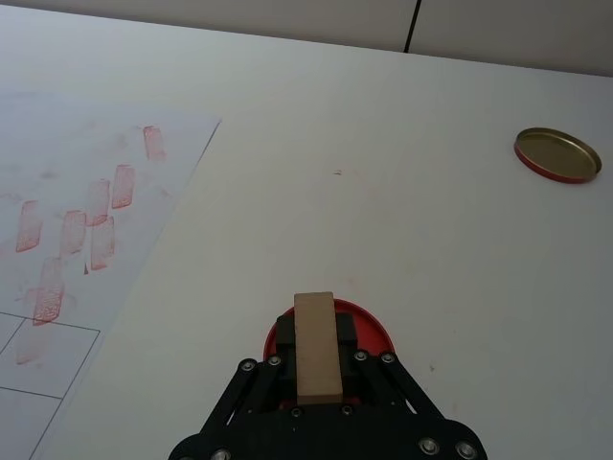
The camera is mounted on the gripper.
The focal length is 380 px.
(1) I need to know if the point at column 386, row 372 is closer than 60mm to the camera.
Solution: No.
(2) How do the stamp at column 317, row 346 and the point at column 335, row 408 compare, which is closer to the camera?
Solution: The point at column 335, row 408.
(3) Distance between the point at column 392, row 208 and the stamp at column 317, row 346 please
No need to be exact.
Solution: Around 146mm.
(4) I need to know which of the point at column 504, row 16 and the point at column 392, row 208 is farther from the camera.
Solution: The point at column 504, row 16.
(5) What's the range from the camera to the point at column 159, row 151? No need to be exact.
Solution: Around 289mm.
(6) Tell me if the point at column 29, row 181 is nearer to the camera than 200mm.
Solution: No.
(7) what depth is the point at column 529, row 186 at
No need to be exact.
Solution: Around 290mm.
